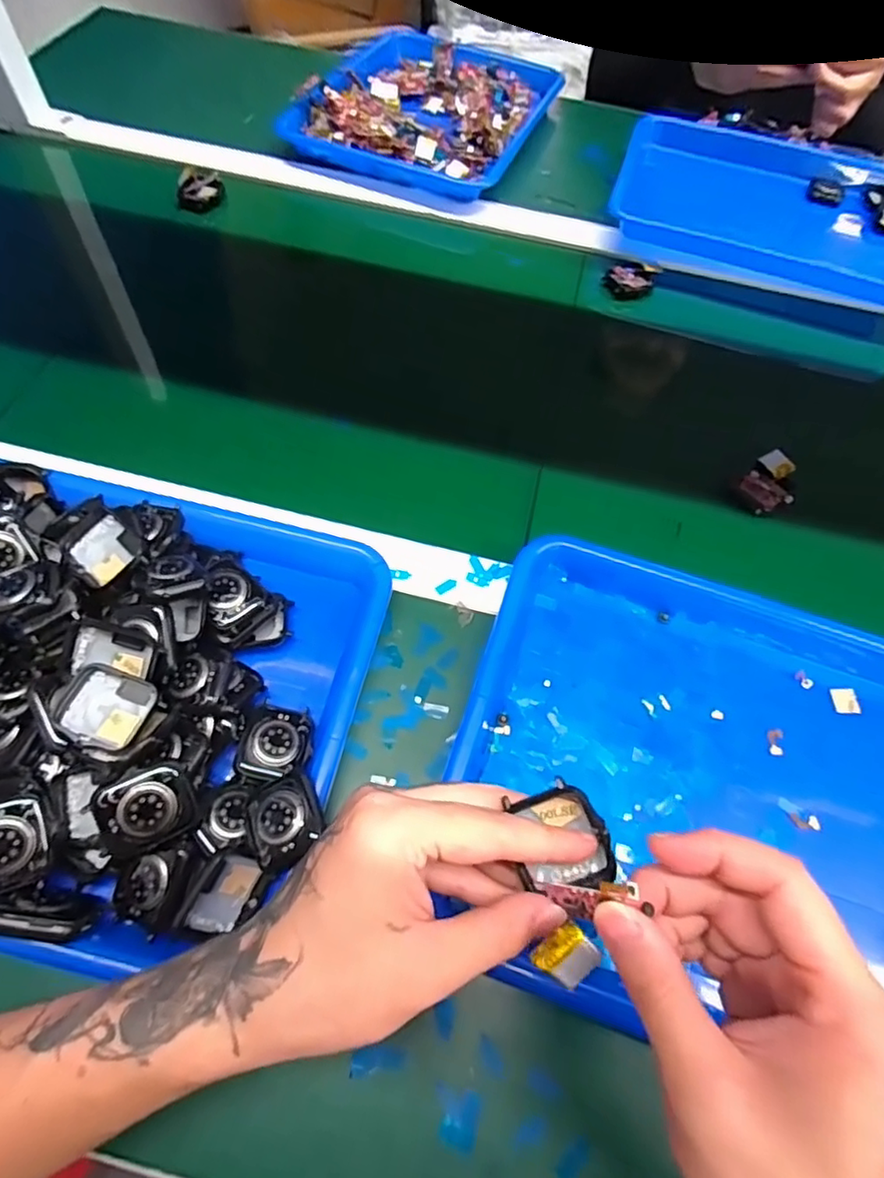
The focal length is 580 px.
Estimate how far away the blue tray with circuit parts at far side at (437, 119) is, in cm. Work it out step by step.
Endpoints: (276, 132), (563, 78)
Physical size ≈ 34.7 cm
Apparent size = √((563 − 276)² + (132 − 78)²) = 292 px
Distance from the camera = focal length × physical size ÷ apparent size = 580 × 34.7 ÷ 292 = 68.9 cm
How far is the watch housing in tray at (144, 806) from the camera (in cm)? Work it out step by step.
Endpoints: (99, 832), (193, 785)
Physical size ≈ 5.0 cm
Apparent size = √((193 − 99)² + (832 − 785)²) = 105 px
Distance from the camera = focal length × physical size ÷ apparent size = 580 × 5.0 ÷ 105 = 27.6 cm
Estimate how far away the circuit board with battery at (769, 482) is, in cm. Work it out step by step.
Endpoints: (792, 461), (749, 510)
Physical size ≈ 5.2 cm
Apparent size = √((792 − 749)² + (510 − 461)²) = 65 px
Distance from the camera = focal length × physical size ÷ apparent size = 580 × 5.2 ÷ 65 = 46.4 cm
